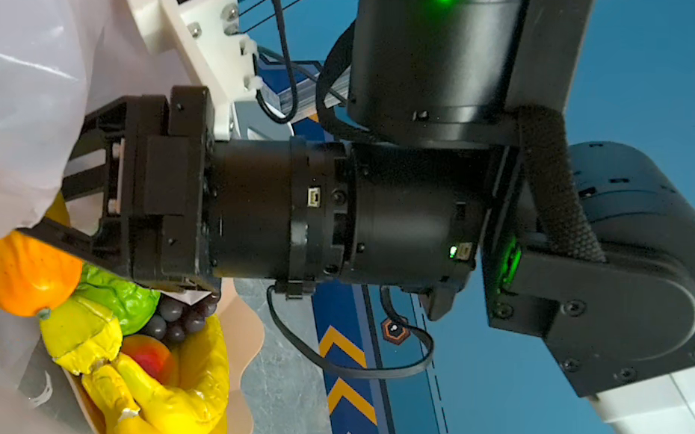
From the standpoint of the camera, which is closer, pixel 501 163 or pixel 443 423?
pixel 501 163

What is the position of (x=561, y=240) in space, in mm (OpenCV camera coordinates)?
(63, 8, 178)

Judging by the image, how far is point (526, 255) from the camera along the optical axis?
0.574 ft

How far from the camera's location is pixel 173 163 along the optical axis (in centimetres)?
16.6

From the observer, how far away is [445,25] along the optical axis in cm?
16.9

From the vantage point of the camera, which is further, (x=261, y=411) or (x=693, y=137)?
(x=693, y=137)

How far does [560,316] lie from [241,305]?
34.8 centimetres

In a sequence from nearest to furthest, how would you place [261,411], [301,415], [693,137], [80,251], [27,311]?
1. [80,251]
2. [27,311]
3. [261,411]
4. [301,415]
5. [693,137]

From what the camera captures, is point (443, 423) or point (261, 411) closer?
point (261, 411)

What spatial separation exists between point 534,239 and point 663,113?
707mm

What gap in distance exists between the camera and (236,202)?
190 mm

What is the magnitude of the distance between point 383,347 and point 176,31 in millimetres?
690

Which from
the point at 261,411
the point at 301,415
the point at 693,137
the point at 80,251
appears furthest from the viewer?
the point at 693,137

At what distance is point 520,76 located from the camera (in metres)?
0.18

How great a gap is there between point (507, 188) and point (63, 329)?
0.706ft

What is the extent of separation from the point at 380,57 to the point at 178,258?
9.1 centimetres

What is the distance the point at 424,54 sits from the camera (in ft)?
0.57

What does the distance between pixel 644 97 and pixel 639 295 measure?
2.329ft

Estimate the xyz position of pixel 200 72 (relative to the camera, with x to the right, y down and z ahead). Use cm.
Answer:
(-6.5, -5.9, 21.6)

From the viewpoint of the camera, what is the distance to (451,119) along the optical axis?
0.591ft

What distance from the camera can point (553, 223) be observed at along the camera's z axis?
0.18 meters

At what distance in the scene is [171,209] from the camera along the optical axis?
0.16m

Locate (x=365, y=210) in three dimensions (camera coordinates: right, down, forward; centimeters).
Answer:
(0.4, -0.2, 19.6)
